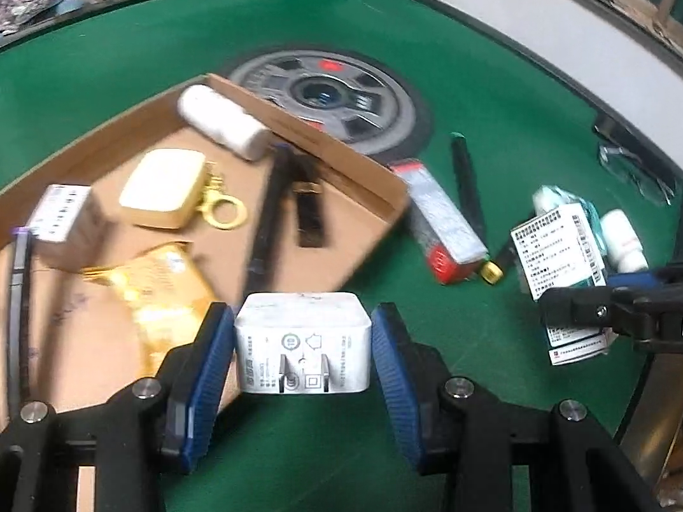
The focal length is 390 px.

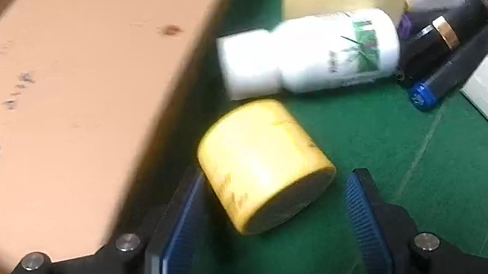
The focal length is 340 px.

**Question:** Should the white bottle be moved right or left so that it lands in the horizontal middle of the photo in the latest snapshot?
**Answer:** left

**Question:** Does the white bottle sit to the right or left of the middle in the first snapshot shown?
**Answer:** left

